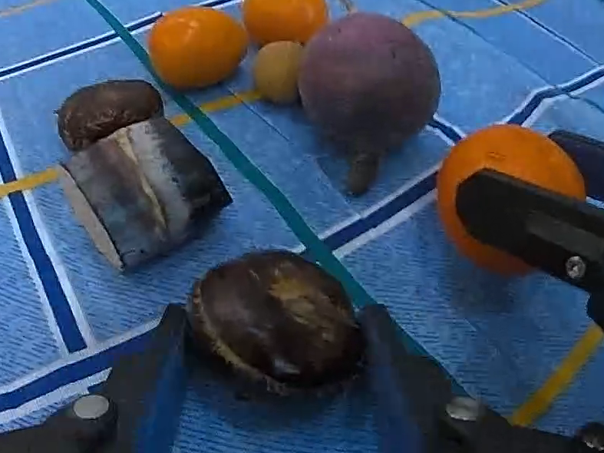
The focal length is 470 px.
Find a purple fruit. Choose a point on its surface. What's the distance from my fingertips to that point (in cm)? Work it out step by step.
Where the fingertips would meet: pixel (271, 318), depth ~ 13.1 cm
Purple fruit: pixel (371, 87), depth ~ 14.4 cm
Forward = object depth - fingertip depth = 14.4 - 13.1 = 1.3 cm
Right of the fingertips ~ 3.2 cm
Down from the fingertips ~ -6.9 cm
Distance = sqrt(forward**2 + right**2 + down**2) = sqrt(1.3**2 + 3.2**2 + (-6.9)**2) = 7.7 cm
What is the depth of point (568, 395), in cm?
11.1
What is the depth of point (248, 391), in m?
0.10
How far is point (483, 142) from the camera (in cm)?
12.5
